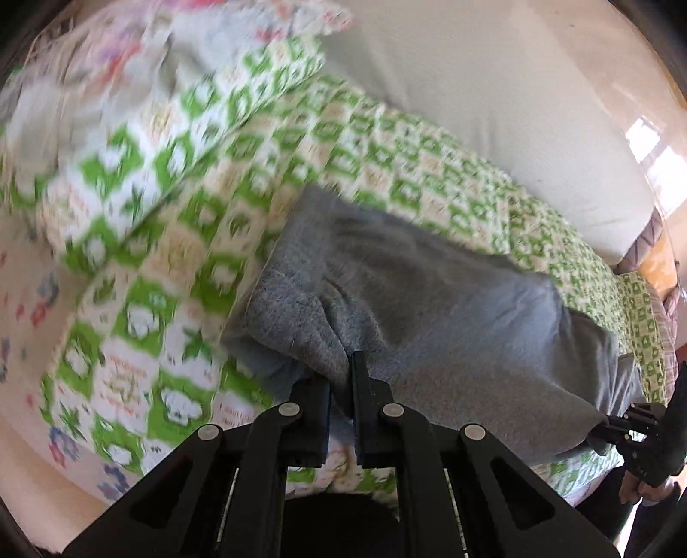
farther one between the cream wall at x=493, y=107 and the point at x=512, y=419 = cream wall at x=493, y=107
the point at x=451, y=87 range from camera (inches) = 15
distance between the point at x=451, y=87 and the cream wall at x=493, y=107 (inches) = 4
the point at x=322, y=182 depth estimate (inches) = 12
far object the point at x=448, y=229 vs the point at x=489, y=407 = point at x=448, y=229
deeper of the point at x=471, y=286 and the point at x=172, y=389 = point at x=471, y=286
